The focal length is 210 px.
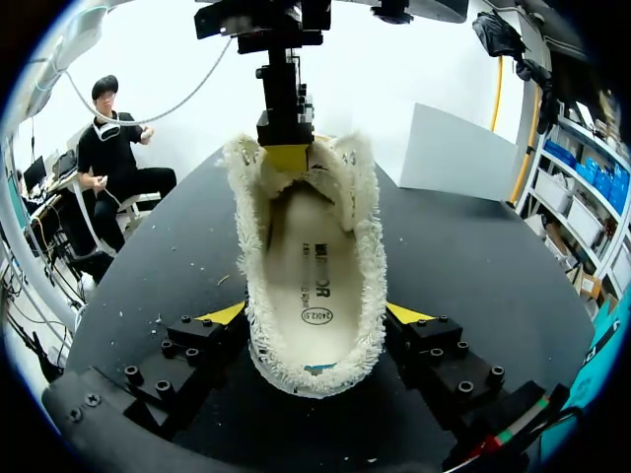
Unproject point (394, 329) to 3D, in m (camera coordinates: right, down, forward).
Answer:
(0.035, 0.043, 0.083)

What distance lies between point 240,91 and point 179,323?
59.40 inches

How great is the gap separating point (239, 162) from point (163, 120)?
168.1cm

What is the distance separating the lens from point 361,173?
0.360 ft

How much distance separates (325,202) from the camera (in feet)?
0.583

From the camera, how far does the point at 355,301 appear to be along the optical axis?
118 millimetres

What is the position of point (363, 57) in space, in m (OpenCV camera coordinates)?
(0.283, -1.103, 0.926)

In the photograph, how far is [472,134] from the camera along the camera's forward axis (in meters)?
0.248

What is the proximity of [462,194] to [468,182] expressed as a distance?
2.7 cm

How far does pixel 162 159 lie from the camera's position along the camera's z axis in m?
1.276

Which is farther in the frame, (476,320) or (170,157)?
(170,157)

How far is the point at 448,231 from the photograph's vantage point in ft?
0.733

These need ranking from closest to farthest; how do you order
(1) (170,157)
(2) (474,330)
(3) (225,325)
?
1. (3) (225,325)
2. (2) (474,330)
3. (1) (170,157)

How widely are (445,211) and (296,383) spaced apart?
0.289m

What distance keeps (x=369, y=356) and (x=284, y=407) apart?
0.191 ft

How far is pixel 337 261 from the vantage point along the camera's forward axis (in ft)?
0.466

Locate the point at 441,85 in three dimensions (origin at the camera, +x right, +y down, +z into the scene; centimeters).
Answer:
(89.7, -108.5, 102.0)

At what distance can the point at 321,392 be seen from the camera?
0.068 meters

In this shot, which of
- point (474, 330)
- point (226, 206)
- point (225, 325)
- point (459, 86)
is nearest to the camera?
point (225, 325)

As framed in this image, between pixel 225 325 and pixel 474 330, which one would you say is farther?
pixel 474 330

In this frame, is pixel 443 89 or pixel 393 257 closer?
pixel 393 257

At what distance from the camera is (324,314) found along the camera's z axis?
0.364ft

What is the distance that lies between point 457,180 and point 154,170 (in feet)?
4.552
